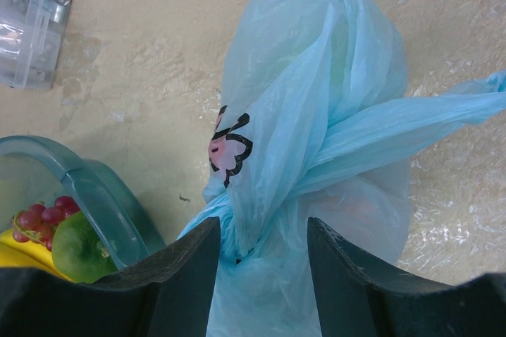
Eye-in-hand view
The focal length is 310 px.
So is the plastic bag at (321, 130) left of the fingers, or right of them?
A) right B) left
A
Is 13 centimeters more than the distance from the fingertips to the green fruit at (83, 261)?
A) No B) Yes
A
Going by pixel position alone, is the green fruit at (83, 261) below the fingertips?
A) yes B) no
A
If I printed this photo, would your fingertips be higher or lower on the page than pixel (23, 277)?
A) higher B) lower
A
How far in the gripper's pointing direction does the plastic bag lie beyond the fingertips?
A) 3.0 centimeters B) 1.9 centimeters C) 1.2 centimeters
A
